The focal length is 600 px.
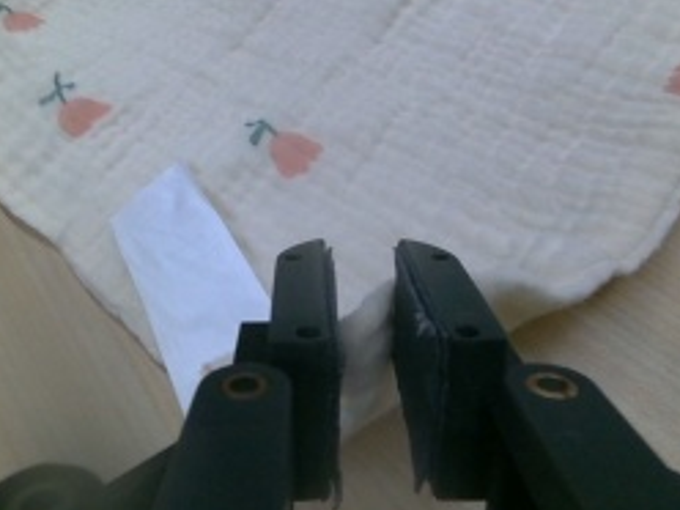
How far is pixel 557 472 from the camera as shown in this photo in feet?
0.181

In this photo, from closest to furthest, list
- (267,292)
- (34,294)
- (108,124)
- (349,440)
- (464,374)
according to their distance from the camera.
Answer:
1. (464,374)
2. (349,440)
3. (267,292)
4. (34,294)
5. (108,124)

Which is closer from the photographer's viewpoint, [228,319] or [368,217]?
[228,319]

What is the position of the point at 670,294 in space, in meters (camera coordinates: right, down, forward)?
(0.073, 0.009, 0.135)

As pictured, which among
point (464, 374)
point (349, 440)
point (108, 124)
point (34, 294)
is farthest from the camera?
point (108, 124)

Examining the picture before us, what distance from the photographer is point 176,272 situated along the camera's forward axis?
0.159 metres

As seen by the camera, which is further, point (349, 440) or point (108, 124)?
point (108, 124)

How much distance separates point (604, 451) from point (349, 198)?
0.115 m

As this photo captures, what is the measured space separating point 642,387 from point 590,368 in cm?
1.0

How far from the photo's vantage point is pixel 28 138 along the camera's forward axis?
0.668 feet

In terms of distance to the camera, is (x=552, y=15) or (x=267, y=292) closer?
(x=267, y=292)

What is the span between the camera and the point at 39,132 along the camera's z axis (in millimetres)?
205

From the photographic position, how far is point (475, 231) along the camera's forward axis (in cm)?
15.2

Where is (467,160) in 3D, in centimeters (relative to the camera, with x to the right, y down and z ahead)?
(3.4, -2.6, 16.3)

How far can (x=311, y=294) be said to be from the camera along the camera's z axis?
0.276 feet

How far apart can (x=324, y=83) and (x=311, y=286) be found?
4.50 inches

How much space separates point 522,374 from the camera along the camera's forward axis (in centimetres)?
7.1

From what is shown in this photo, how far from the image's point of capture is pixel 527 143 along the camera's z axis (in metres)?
0.161

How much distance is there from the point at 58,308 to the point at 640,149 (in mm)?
163

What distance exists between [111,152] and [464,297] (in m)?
0.151

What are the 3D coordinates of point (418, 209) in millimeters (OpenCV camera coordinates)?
(20, -12, 159)

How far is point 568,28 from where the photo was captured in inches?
7.00

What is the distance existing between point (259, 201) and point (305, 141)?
0.078 ft
